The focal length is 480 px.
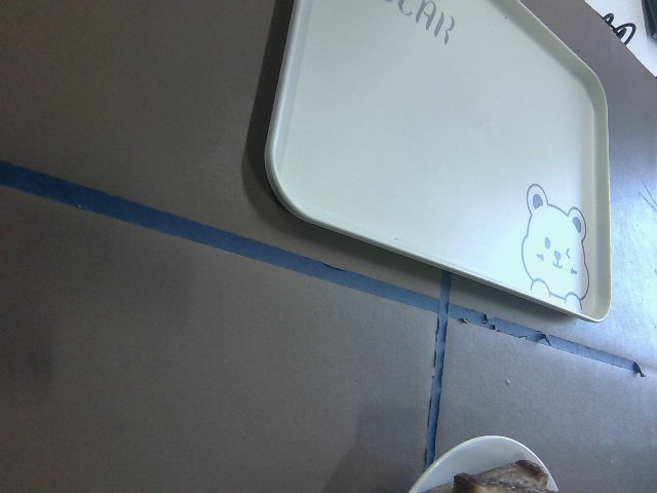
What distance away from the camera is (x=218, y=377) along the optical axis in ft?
0.758

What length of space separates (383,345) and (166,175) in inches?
6.35

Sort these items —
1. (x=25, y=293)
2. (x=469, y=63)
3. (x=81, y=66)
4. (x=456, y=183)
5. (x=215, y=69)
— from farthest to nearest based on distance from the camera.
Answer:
(x=469, y=63), (x=456, y=183), (x=215, y=69), (x=81, y=66), (x=25, y=293)

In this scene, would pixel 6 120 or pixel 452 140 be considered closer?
pixel 6 120

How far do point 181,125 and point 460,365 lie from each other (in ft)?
0.786

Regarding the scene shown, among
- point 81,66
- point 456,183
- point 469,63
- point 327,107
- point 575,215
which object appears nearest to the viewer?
point 81,66

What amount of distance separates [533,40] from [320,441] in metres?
0.417

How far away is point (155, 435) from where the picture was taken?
211mm

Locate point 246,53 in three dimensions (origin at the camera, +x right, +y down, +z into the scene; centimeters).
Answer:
(-4.5, -10.8, 26.5)

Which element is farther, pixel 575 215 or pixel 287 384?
pixel 575 215

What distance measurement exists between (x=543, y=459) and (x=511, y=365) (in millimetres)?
83

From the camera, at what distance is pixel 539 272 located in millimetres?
409

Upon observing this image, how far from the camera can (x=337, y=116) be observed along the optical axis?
0.296 metres

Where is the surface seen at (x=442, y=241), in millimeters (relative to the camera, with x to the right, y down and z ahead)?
(81, -5, 339)

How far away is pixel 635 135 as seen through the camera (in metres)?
0.581

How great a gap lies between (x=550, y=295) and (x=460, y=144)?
0.158 meters

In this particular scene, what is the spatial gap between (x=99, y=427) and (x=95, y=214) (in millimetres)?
90

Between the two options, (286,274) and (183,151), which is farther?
(286,274)

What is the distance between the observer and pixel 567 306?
16.82 inches

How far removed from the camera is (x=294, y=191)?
10.54 inches

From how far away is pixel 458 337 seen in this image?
1.109ft

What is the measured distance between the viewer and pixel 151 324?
216 mm

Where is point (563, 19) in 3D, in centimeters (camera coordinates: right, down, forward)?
(25.0, -24.6, 50.7)
